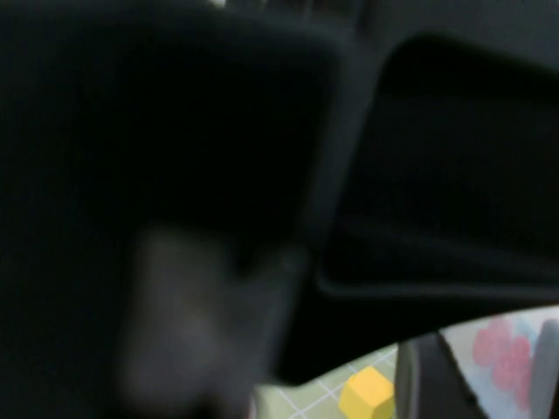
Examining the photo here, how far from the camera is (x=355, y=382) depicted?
1.409 ft

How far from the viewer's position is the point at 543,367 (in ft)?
0.363

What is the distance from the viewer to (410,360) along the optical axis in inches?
3.82

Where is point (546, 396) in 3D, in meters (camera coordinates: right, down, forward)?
(0.056, 0.037, 0.109)

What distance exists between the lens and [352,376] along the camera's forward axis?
43.4 cm

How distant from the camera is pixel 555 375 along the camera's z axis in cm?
10.6

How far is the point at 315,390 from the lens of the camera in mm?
456

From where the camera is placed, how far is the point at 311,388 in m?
0.457

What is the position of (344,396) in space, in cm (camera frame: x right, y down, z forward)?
(5.9, 14.9, 43.7)

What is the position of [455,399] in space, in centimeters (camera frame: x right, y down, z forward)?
(2.8, 2.8, 8.2)

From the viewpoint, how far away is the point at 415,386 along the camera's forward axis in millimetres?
86

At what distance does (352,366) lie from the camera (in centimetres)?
48.2
